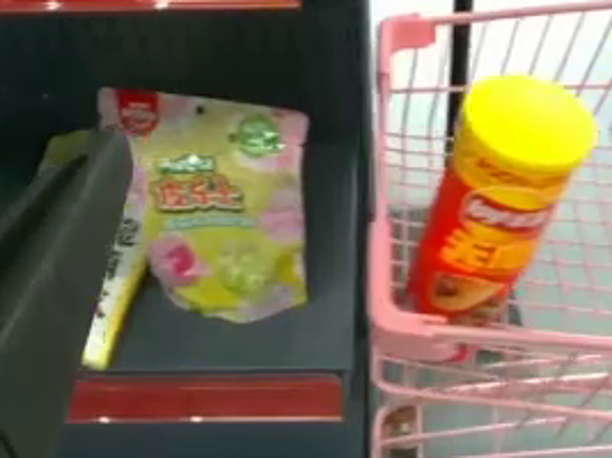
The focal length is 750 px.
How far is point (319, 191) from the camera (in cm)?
76.7
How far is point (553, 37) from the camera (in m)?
1.789
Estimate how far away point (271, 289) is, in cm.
65.5
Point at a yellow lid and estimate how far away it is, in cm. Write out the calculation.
Location: (528, 120)
Opposite edges: (464, 108), (596, 138)
Size in the image = √((596 − 464)² + (138 − 108)²) = 135 px
Physical size ≈ 7.0 cm
Distance from the camera = focal length × physical size ÷ size in the image = 750 × 7.0 ÷ 135 = 38.9 cm
